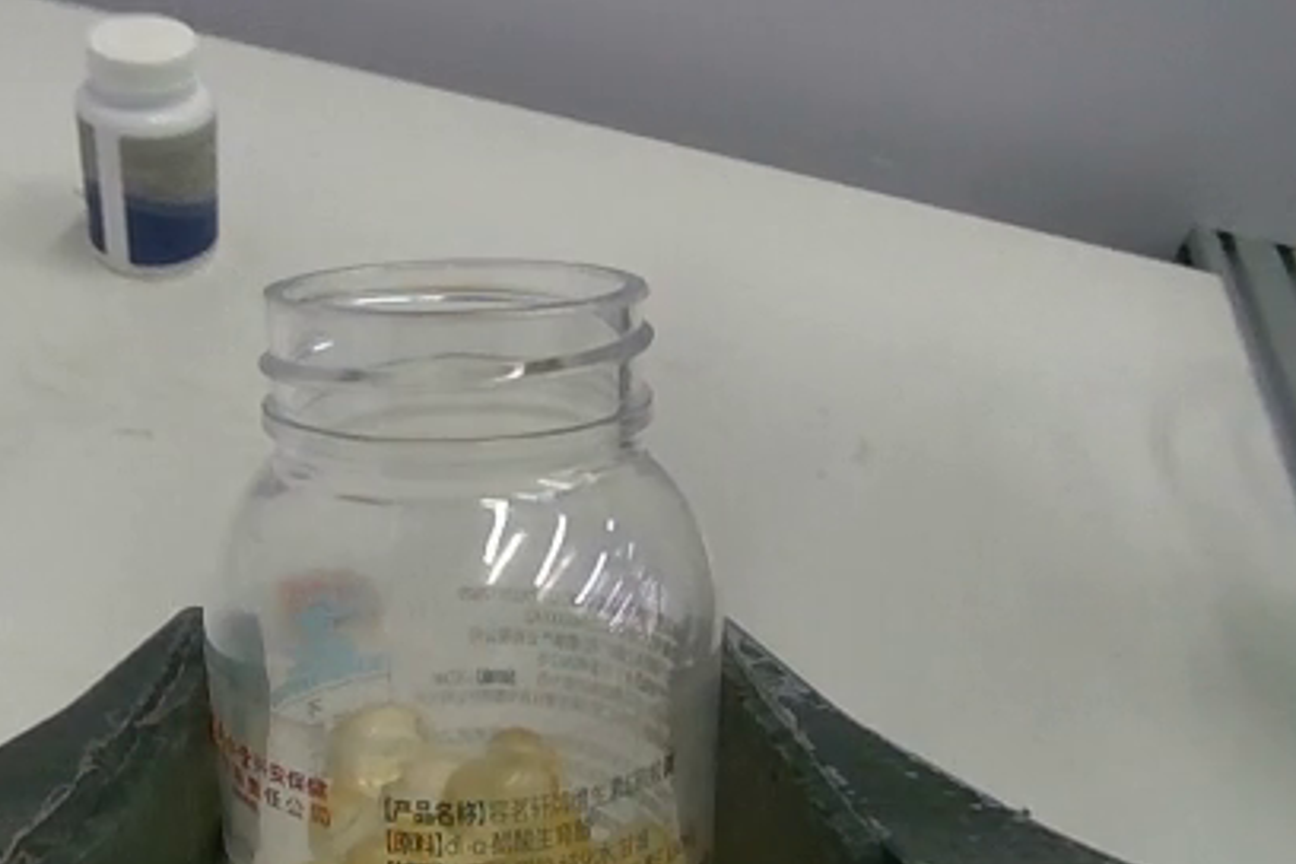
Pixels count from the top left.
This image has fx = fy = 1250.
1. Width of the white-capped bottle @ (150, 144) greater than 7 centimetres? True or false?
false
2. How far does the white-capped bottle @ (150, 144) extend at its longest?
Best guess, 9.2 centimetres.
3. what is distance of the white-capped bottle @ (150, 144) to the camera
I'd estimate 44.5 centimetres.
